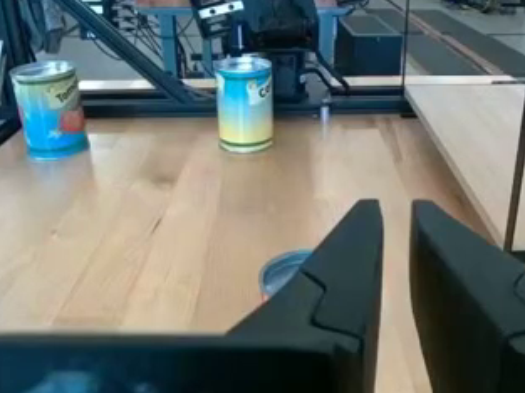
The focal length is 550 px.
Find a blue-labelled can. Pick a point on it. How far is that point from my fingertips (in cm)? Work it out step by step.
Where the fingertips would meet: at (390, 233), depth ≈ 10.9 cm
Blue-labelled can: at (244, 71), depth ≈ 61.6 cm
Ahead = object depth − fingertip depth = 61.6 − 10.9 = 50.7 cm
Right of the fingertips ≈ -11.7 cm
Down from the fingertips ≈ -9.7 cm
Total distance = √(ahead² + right² + down²) = √(50.7² + (-11.7)² + (-9.7)²) = 52.9 cm
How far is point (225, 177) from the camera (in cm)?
58.5
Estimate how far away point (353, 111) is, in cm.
77.7
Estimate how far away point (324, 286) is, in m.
0.070
